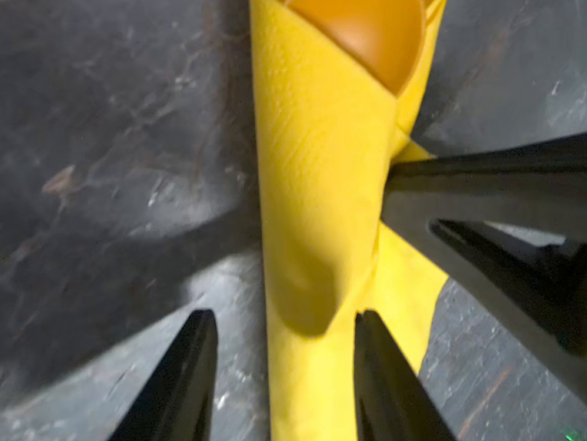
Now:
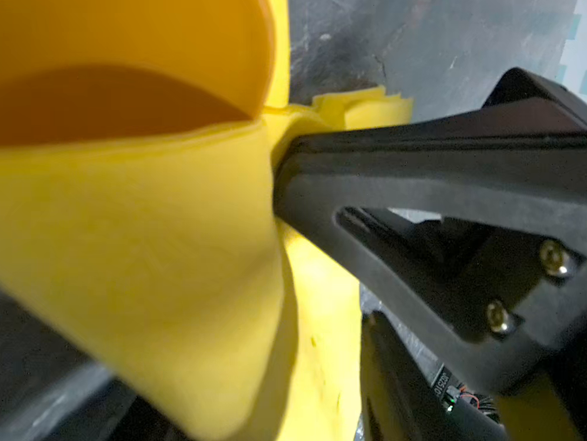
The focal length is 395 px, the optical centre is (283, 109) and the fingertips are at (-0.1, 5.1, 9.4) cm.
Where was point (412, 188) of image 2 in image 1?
[487, 204]
